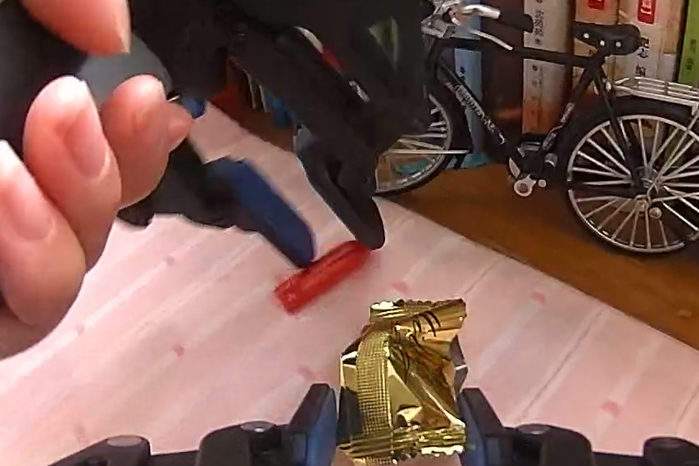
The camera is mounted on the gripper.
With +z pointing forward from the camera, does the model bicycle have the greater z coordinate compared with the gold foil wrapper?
yes
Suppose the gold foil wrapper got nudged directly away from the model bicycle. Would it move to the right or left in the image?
left
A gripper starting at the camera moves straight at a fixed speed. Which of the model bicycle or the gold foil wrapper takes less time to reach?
the gold foil wrapper
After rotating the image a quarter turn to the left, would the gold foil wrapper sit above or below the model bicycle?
below
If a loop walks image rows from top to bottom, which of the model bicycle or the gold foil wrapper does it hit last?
the gold foil wrapper
